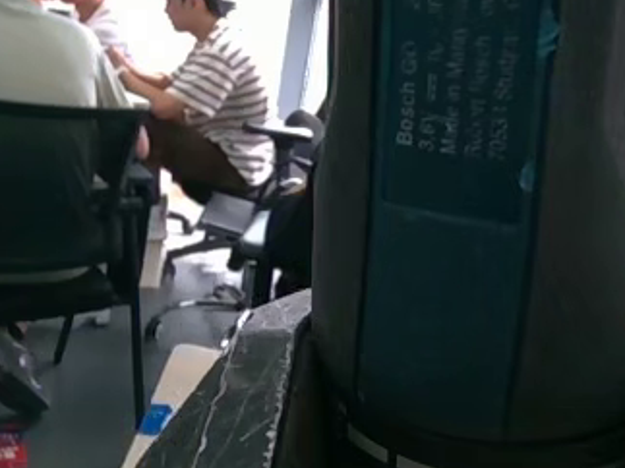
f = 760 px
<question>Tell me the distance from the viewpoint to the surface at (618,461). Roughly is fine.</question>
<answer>73 mm</answer>
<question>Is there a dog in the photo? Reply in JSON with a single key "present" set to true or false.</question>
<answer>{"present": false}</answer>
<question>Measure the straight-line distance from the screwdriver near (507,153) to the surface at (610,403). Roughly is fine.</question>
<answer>27 mm</answer>
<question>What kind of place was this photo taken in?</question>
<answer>An indoor office or workspace</answer>
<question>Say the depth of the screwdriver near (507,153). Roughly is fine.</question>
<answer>61 mm</answer>
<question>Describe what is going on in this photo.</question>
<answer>A dark Bosch Go power tool with a teal label panel fills the right side of the view, very close to the camera. Behind it, several people sit on office chairs, one of them in a striped shirt. The background is bright and slightly blurry, with a grey floor below.</answer>
